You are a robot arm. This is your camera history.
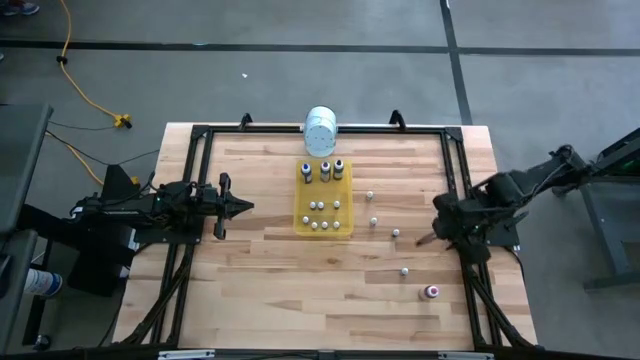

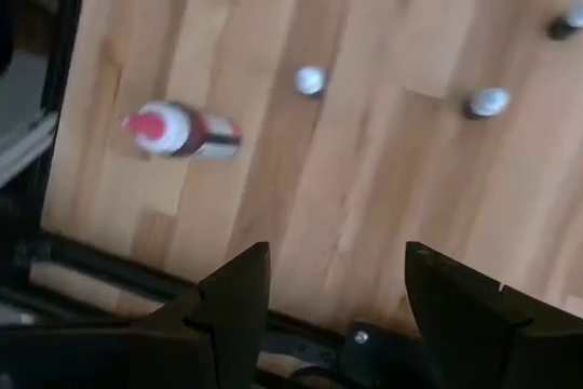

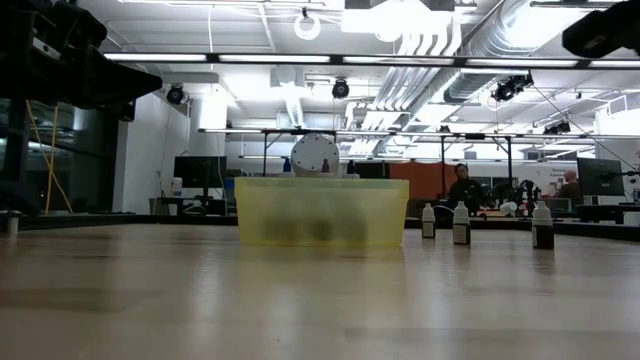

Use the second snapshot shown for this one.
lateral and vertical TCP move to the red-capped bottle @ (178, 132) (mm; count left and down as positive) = 85, -20
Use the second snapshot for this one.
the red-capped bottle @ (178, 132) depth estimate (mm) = 201
